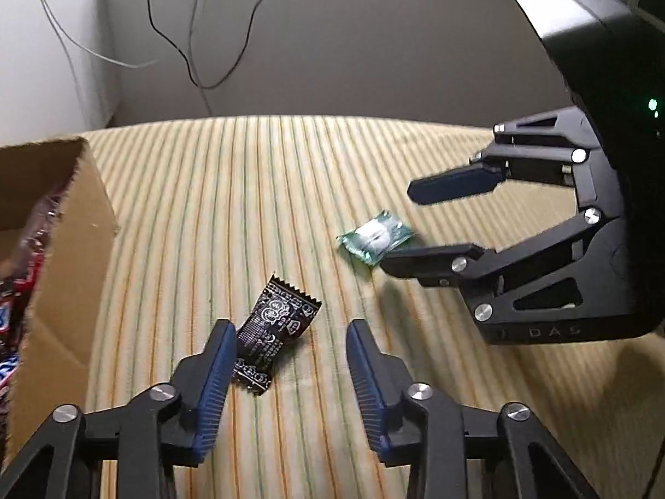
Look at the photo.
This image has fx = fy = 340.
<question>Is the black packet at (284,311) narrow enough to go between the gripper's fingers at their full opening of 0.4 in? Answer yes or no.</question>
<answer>No.</answer>
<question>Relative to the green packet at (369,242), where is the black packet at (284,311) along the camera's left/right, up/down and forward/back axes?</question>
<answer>Left: 1.8 in, down: 1.3 in and back: 1.3 in.</answer>
